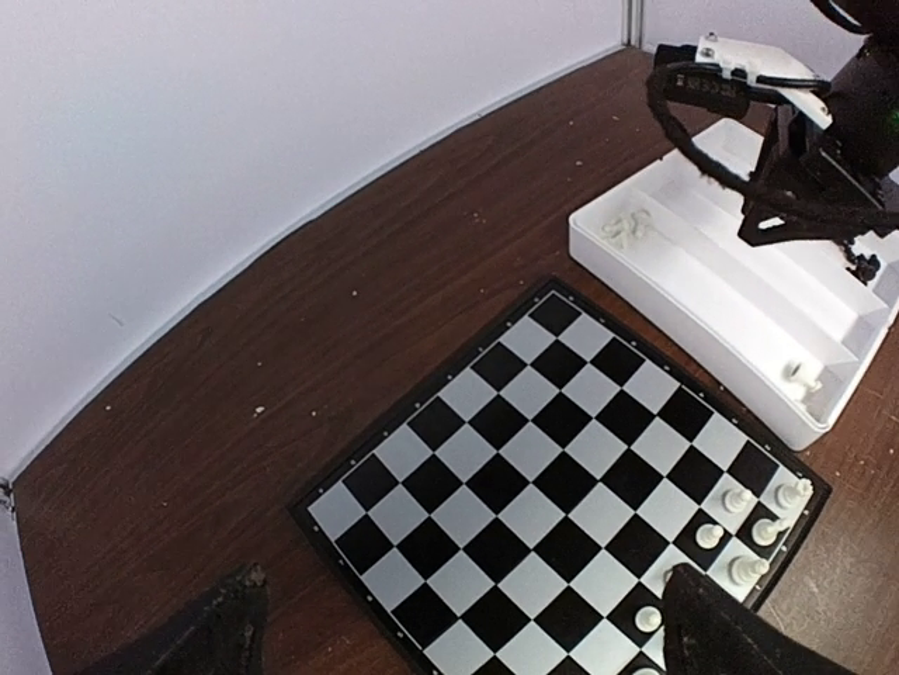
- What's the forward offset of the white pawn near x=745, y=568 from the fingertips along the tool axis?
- Still 10cm.
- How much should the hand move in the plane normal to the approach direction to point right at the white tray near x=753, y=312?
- To center the white tray near x=753, y=312 on the tool axis, the gripper moves 25cm to the right and 3cm down.
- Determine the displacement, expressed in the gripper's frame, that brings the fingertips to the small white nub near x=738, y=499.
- It's 17cm to the right, 11cm down and 13cm forward in the gripper's frame.
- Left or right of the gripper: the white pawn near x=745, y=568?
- Right, no doubt.
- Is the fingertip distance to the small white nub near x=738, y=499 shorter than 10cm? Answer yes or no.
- No
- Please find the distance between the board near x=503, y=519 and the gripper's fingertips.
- The fingertips are 21cm from the board near x=503, y=519.
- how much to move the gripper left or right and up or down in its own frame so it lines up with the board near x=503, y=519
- Aligning the claw with the board near x=503, y=519 in gripper coordinates takes 2cm to the right and 13cm down.
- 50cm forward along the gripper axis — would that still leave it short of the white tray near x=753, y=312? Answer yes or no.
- No
